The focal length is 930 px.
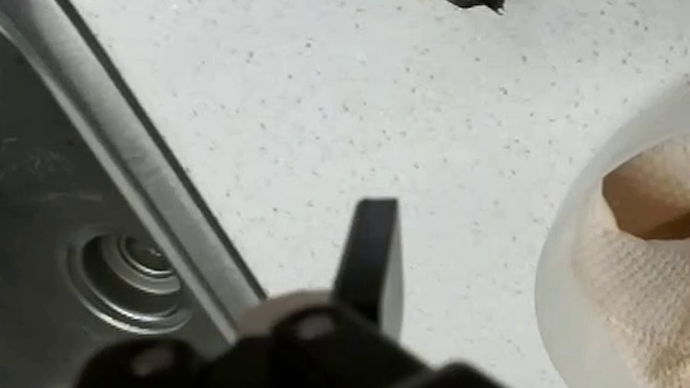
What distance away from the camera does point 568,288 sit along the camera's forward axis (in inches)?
14.48

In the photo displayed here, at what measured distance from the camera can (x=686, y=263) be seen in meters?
0.352

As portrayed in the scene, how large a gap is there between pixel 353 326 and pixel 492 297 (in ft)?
1.282

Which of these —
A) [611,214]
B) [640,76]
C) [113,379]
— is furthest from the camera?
[640,76]

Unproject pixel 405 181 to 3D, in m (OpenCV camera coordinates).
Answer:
(0.031, -0.007, 0.471)

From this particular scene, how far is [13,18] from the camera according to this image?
48.9 cm

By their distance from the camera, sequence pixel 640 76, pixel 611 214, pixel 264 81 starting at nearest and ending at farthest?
pixel 611 214, pixel 640 76, pixel 264 81

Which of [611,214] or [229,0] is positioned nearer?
[611,214]

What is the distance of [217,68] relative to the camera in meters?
0.465

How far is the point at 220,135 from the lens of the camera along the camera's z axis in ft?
1.603

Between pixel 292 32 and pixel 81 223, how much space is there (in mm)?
343

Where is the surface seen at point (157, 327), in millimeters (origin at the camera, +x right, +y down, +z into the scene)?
(-144, 104, 763)

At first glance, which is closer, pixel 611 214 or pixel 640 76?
pixel 611 214

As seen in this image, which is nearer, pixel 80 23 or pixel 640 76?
pixel 640 76

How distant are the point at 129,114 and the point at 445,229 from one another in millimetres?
171

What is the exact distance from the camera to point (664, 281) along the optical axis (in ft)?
1.158

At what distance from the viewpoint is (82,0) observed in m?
0.469

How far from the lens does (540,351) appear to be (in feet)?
1.679

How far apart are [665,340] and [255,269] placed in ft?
0.801

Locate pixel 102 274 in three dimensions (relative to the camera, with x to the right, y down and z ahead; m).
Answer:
(-0.185, 0.062, 0.759)

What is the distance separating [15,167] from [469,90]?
1.305 feet

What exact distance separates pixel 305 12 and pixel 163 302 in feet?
1.262

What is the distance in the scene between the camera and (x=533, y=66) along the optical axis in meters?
0.411
